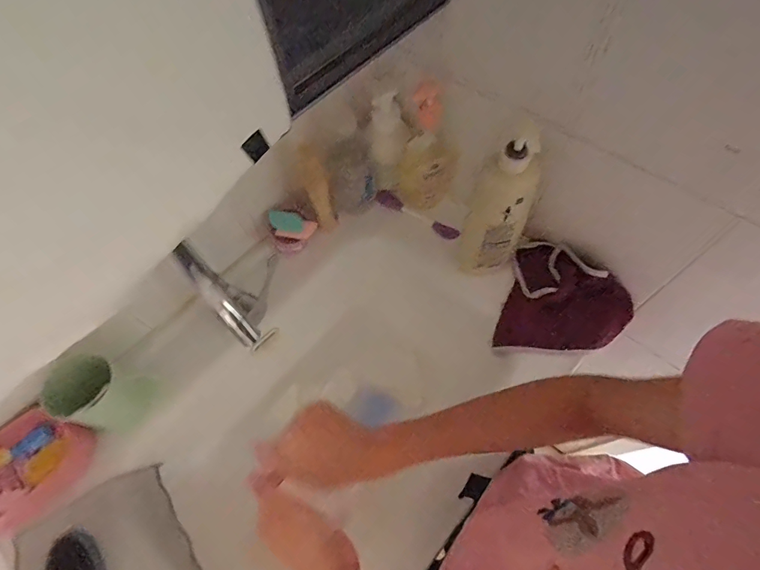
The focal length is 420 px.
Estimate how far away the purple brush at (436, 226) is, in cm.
72.1
